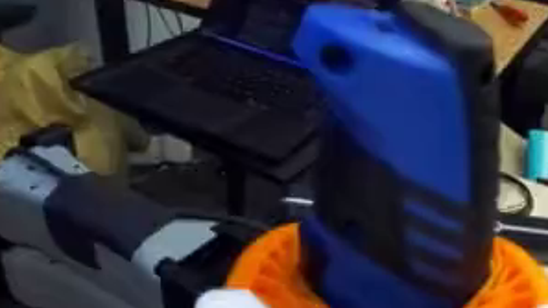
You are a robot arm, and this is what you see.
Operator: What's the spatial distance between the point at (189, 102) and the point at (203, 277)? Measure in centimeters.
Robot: 55.3 centimeters
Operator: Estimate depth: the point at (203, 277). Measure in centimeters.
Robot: 38.9 centimeters
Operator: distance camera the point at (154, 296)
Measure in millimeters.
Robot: 409 millimeters
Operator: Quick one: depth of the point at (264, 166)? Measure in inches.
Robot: 32.1 inches
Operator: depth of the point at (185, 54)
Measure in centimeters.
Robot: 102.7 centimeters
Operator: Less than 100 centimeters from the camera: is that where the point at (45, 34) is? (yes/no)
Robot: no
